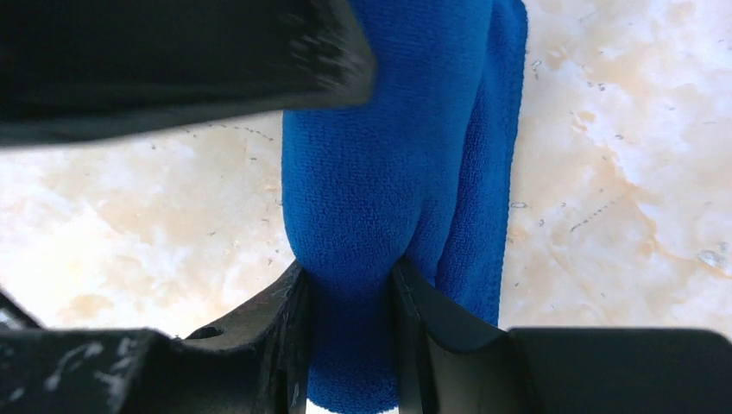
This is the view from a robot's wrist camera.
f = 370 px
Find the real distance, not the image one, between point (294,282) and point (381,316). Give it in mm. 31
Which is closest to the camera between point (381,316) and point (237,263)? point (381,316)
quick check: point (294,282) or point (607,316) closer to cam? point (294,282)
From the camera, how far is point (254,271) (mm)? 179
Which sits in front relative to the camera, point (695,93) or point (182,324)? point (695,93)
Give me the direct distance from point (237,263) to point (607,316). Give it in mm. 175
